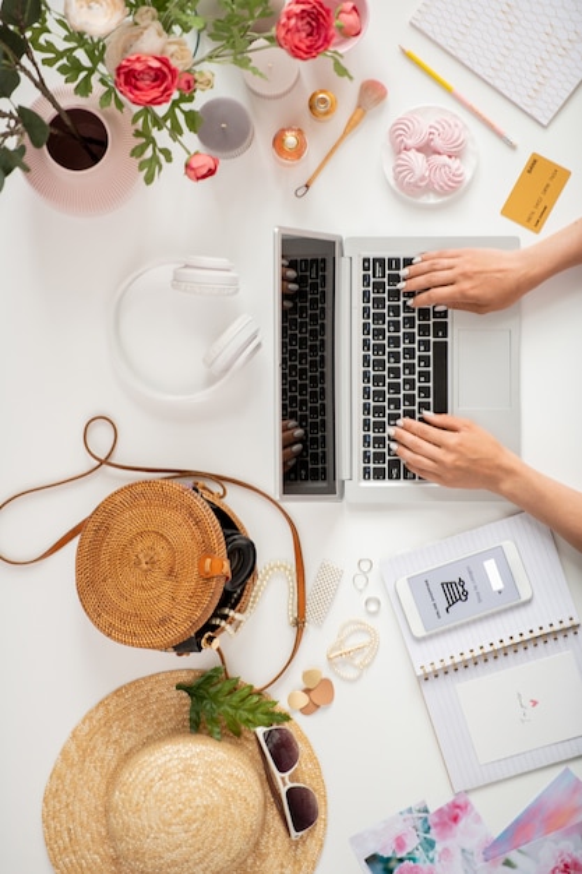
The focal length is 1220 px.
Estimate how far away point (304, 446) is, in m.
1.45
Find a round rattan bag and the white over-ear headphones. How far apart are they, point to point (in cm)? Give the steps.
Round rattan bag: pixel (163, 566), depth ≈ 140.4 cm
White over-ear headphones: pixel (180, 328), depth ≈ 149.1 cm
Difference across the image ≈ 28.0 cm
Depth difference = 149.1 − 140.4 = 8.7 cm
Straight-line distance = √(difference across the image² + depth difference²) = √(28.0² + 8.7²) = 29.3 cm
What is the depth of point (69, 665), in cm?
151.1
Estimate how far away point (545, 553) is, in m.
1.49
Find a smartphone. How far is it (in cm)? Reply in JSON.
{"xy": [464, 589], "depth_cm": 148.6}
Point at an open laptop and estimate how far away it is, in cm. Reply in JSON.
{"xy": [381, 365], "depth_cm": 146.2}
